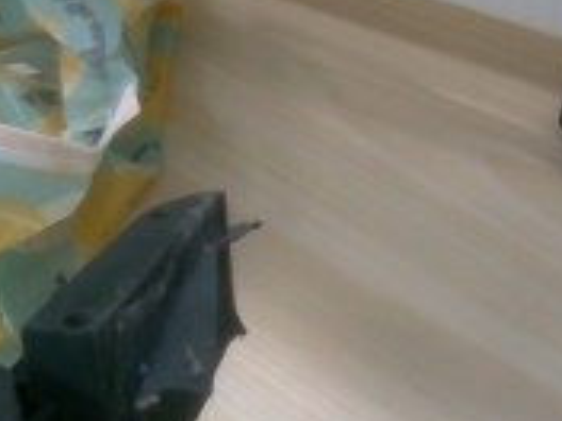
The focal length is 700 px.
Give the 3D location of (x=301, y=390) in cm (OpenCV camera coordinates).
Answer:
(0.7, 5.4, 21.3)

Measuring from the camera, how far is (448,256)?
0.234m

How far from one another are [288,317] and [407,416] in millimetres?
51

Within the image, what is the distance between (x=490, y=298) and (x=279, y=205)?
8.5 cm

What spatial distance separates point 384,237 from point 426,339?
43 mm

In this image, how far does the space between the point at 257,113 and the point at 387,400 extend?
13.8cm

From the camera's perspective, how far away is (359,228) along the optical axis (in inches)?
9.77

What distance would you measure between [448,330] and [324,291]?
43 mm

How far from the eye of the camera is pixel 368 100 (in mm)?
290

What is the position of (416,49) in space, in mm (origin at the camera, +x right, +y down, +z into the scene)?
(61, -73, 306)

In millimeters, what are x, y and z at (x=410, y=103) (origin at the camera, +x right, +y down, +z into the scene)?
(54, -45, 285)

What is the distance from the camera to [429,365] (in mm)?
210

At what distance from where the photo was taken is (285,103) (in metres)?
0.296

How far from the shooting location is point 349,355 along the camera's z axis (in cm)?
21.7

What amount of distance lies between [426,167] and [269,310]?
0.268 feet

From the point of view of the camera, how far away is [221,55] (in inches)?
12.65

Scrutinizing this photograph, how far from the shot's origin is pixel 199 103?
0.303 metres

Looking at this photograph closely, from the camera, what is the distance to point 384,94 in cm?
29.0
